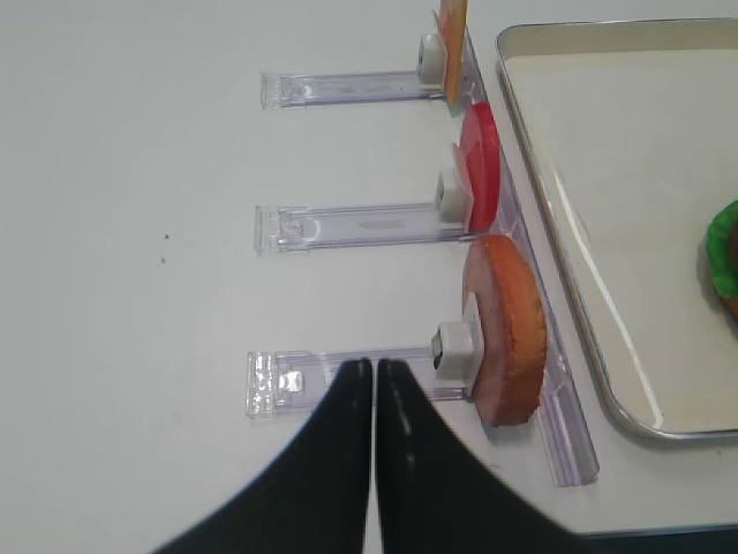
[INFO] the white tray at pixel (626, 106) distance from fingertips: 41.8 cm
